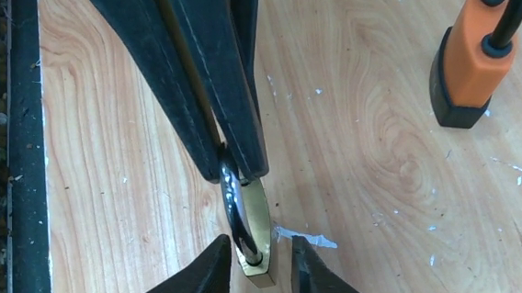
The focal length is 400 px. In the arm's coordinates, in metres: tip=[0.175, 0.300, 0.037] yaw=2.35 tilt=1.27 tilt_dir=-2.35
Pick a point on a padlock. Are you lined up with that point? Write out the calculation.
Padlock: at (478, 47)
Spot straight below the gripper: (262, 246)
Error right in the picture ≈ 0.083 m
Error up in the picture ≈ 0.070 m
Picture right, in the arm's axes = (cos(yaw), sin(yaw)) = (cos(2.35), sin(2.35)) = (-0.703, 0.711)
Picture up, in the arm's axes = (-sin(yaw), cos(yaw)) = (-0.711, -0.703)
Move = error right · picture right + error up · picture up = 0.083 · (-0.703, 0.711) + 0.070 · (-0.711, -0.703) = (-0.108, 0.010) m
New position = tip + move = (0.175, 0.300) + (-0.108, 0.010) = (0.067, 0.310) m
Distance to move = √((-0.108)² + 0.010²) = 0.108 m
Lined up (within 0.02 m)? 0.108 ≥ 0.02, so no
